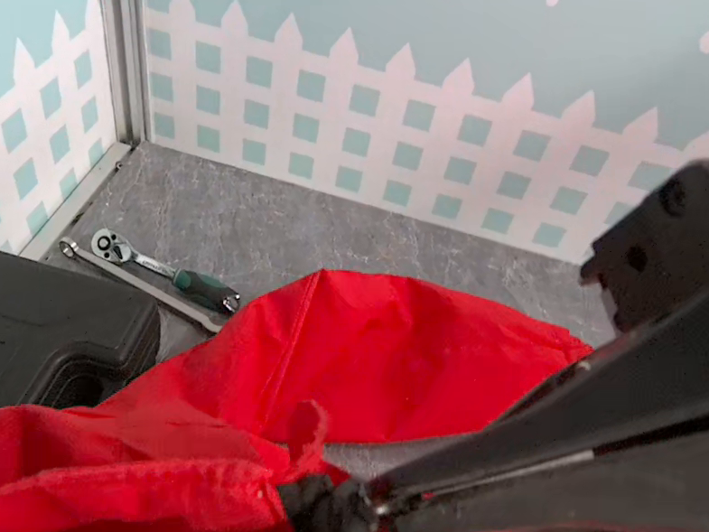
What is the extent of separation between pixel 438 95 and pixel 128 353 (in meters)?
0.402

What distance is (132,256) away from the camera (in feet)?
1.824

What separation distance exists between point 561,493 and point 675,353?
3.3 centimetres

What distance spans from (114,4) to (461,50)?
1.194ft

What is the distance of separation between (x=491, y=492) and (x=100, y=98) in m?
0.678

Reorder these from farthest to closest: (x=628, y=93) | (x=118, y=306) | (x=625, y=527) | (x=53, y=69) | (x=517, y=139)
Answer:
(x=517, y=139) → (x=628, y=93) → (x=53, y=69) → (x=118, y=306) → (x=625, y=527)

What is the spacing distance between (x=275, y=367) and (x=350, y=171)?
310mm

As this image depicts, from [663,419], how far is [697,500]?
0.045 feet

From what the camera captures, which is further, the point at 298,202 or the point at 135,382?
the point at 298,202

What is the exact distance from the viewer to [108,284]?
1.521ft

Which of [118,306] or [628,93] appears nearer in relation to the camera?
[118,306]

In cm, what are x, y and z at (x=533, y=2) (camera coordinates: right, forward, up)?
(15.7, 58.2, 22.1)

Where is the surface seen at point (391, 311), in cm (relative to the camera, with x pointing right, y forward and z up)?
(2.9, 52.4, -3.7)

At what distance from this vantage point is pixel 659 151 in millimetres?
643

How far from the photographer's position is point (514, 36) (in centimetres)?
60.3

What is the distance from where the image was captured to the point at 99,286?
46.1 centimetres

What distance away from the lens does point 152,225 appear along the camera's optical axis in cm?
61.3

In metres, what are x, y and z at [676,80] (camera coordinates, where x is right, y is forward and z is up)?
(0.290, 0.602, 0.157)

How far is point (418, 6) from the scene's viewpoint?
602mm

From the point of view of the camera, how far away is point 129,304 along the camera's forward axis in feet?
1.491

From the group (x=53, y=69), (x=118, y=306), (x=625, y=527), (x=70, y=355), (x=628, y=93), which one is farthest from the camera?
(x=628, y=93)

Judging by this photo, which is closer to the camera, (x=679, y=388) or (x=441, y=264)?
(x=679, y=388)

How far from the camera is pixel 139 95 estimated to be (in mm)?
700
